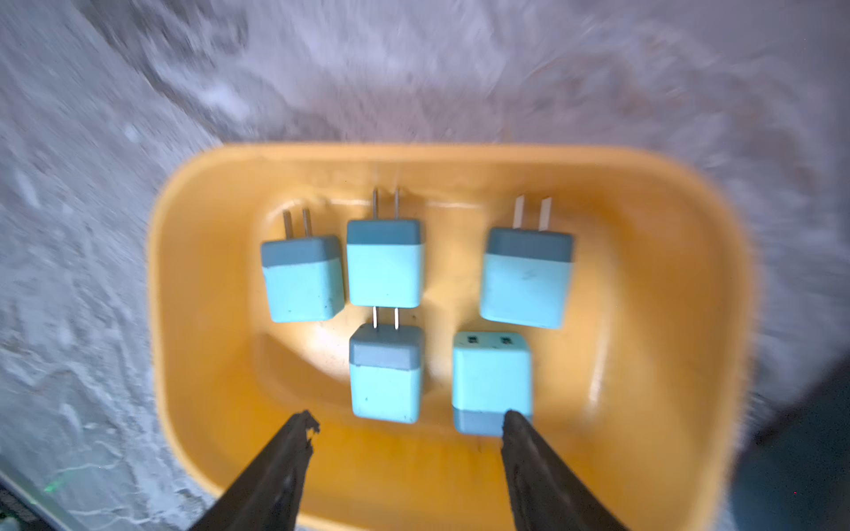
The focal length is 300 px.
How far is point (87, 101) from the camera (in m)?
0.209
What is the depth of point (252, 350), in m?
0.194
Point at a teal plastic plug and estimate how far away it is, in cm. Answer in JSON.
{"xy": [527, 275], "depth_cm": 13.9}
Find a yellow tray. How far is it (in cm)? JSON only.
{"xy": [642, 367], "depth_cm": 14.5}
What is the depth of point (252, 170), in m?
0.144
